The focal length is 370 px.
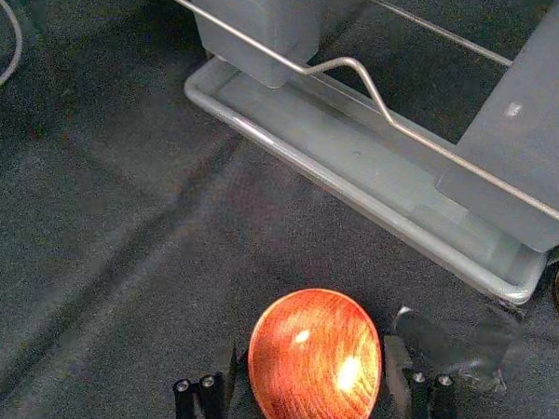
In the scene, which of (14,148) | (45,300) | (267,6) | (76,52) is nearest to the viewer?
(267,6)

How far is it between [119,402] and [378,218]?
167mm

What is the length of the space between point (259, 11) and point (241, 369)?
17.0 centimetres

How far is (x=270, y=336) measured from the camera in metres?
0.168

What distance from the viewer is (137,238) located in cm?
21.7

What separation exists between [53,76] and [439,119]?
27.7cm

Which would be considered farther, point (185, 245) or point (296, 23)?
point (185, 245)

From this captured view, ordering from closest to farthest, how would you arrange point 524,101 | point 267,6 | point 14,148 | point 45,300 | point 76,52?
point 524,101 → point 267,6 → point 45,300 → point 14,148 → point 76,52

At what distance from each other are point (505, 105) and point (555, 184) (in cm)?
3.7

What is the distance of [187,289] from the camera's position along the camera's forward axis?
204 millimetres

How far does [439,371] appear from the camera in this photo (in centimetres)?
18.1

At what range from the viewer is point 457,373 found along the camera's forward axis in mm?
181

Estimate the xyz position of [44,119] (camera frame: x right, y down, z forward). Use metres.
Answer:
(-0.161, -0.062, 0.253)

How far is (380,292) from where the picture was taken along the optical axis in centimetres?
20.0

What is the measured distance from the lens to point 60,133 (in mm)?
248

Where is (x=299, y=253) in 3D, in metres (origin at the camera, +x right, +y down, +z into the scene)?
(0.012, 0.026, 0.211)

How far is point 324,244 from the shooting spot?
21.3 cm

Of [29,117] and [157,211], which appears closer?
[157,211]

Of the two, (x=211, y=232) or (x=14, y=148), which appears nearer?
(x=211, y=232)

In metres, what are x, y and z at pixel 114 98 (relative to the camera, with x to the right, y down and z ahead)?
(-0.116, -0.078, 0.259)

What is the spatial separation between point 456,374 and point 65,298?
0.211 meters

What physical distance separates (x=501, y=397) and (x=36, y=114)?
0.329 m

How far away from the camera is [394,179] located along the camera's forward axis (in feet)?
0.737
